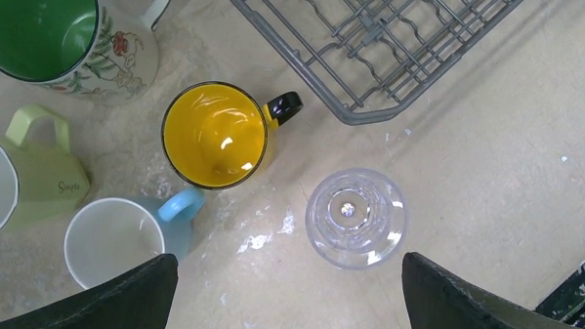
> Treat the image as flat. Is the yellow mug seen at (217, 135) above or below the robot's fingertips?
In the image, the yellow mug seen at (217, 135) is above the robot's fingertips.
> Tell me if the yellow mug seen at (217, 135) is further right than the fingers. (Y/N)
N
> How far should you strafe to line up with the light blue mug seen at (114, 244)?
Should be 0.181 m to the left.
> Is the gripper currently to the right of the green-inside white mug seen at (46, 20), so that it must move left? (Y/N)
Y
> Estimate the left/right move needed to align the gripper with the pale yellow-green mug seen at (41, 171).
Just about 0.217 m to the left.
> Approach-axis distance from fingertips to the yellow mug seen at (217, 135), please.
0.231 m or so.
